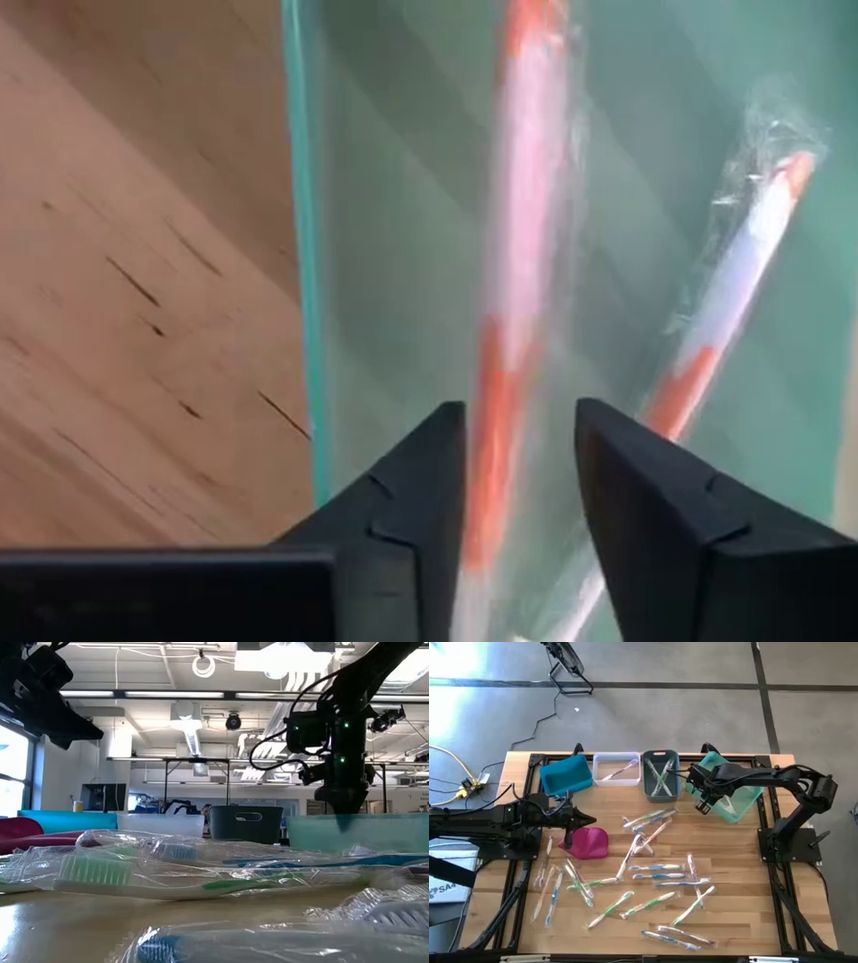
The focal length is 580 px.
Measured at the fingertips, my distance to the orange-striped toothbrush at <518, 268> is 0.047 metres.
